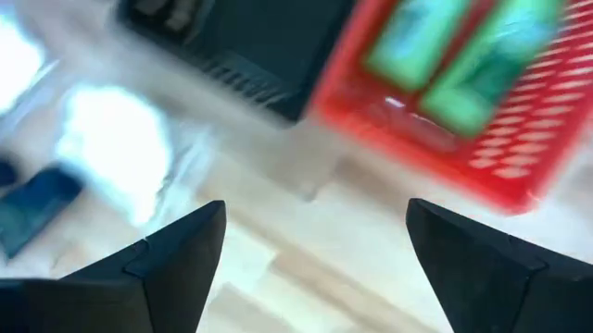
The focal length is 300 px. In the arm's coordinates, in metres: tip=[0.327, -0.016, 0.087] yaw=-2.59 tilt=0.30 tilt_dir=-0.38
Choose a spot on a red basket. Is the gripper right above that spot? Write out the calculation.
Red basket: at (503, 167)
Going straight down, the gripper lands at: (335, 175)
Offset right in the picture ≈ 0.090 m
Offset up in the picture ≈ 0.011 m
Picture right, in the arm's axes = (cos(yaw), sin(yaw)) = (cos(-2.59), sin(-2.59)) = (-0.852, -0.524)
Picture up, in the arm's axes = (-sin(yaw), cos(yaw)) = (0.524, -0.852)
Move = offset right × picture right + offset up × picture up = 0.090 × (-0.852, -0.524) + 0.011 × (0.524, -0.852) = (-0.071, -0.057) m
Target = tip + move = (0.327, -0.016) + (-0.071, -0.057) = (0.256, -0.073) m
Length of the move = √((-0.071)² + (-0.057)²) = 0.091 m
Lined up (within 0.02 m)? 0.091 ≥ 0.02, so no
